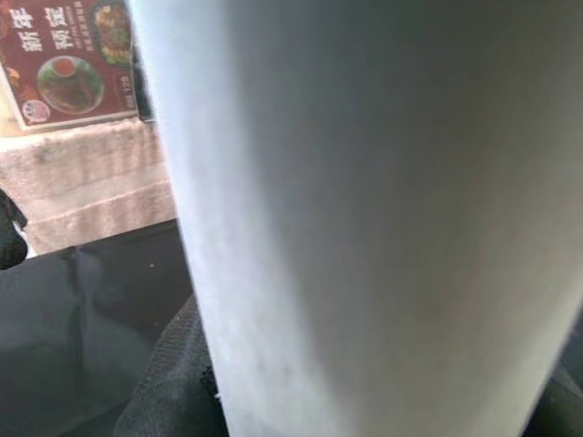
Prompt: please estimate depth for the spot at 271,198
Use centimeters. Reply in plain English.
Response: The distance between the lens and the spot at 271,198 is 4.9cm.

Prompt: Give me the depth of the spot at 465,376. Use centimeters. Reply in plain English.
Response: Along the camera's viewing axis, the spot at 465,376 is 6.2cm out.

Prompt: Please report the distance between the lens and the spot at 426,87. Use centimeters. Reply in plain English.
Response: The spot at 426,87 lies at roughly 4.2cm from the camera.

Prompt: Is the spot at 537,143 more in the foreground than the spot at 214,407? True or false?
Response: True.

Prompt: Estimate the camera's range to the spot at 394,426. Use centimeters. Reply in plain English.
Response: The spot at 394,426 lies at roughly 6.7cm from the camera.

Prompt: Work out how far the spot at 415,365 is from the camera's viewpoint. Use centimeters. Reply in plain English.
Response: The distance from the camera to the spot at 415,365 is 6.0cm.

Prompt: Please estimate how far the spot at 465,376 lies from the spot at 537,143. Use centimeters. Reply in plain English.
Response: A string stretched from the spot at 465,376 to the spot at 537,143 would measure 3.8cm.

